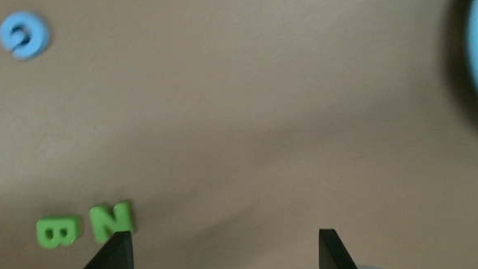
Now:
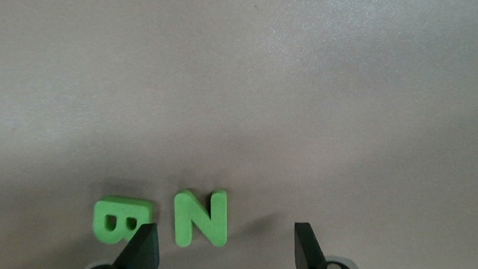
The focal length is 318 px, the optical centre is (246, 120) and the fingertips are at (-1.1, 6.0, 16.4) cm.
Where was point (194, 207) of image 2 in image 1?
[104, 215]
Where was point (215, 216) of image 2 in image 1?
[120, 219]
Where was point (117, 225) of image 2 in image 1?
[54, 235]
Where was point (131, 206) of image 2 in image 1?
[62, 220]
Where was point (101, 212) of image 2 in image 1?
[42, 228]
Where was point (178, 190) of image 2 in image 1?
[93, 205]
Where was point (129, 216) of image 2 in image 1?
[61, 227]
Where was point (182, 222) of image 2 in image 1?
[97, 227]
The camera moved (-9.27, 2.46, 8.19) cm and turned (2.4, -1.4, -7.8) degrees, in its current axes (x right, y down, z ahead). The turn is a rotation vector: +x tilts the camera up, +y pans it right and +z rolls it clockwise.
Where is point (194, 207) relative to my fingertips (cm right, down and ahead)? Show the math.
In image 1: (104, 215)
Lens distortion: small
Corrected for the turn = (104, 215) rotated by (-2.4, 1.4, 7.8) degrees = (99, 209)
Disparity in x = 99 - 194 = -95 px
Pixels from centre = 99 - 246 = -147 px
Depth = (focal length * move right - pixels from centre * move ahead) / disparity = (318 * (-9.27) - (-147) * 8.19) / (-95) = (-2947.86 - (-1203.93)) / (-95) = -1743.93 / (-95) = 18.4 cm
Right of the camera = (x - centre x) * depth / focal length = (194 - 246) * 18.4 / 318 = -3.0 cm
Down from the camera = (y - centre y) * depth / focal length = (207 - 120) * 18.4 / 318 = 5.0 cm
From the fingertips = (right, down, depth) - fingertips = (-3.0, 5.0, 18.4) - (-1.1, 6.0, 16.4) = (-1.9, -1.0, 2.0) cm
If I closed now, would that point be between the fingertips? no
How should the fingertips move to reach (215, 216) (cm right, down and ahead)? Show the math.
In image 1: (120, 219)
Lens distortion: small
Corrected for the turn = (120, 219) rotated by (-2.4, 1.4, 7.8) degrees = (114, 215)
Disparity in x = 114 - 215 = -101 px
Pixels from centre = 114 - 246 = -132 px
Depth = (focal length * move right - pixels from centre * move ahead) / disparity = (318 * (-9.27) - (-132) * 8.19) / (-101) = (-2947.86 - (-1081.08)) / (-101) = -1866.78 / (-101) = 18.5 cm
Right of the camera = (x - centre x) * depth / focal length = (215 - 246) * 18.5 / 318 = -1.8 cm
Down from the camera = (y - centre y) * depth / focal length = (216 - 120) * 18.5 / 318 = 5.6 cm
From the fingertips = (right, down, depth) - fingertips = (-1.8, 5.6, 18.5) - (-1.1, 6.0, 16.4) = (-0.7, -0.4, 2.1) cm
If I closed now, would that point be between the fingertips? no
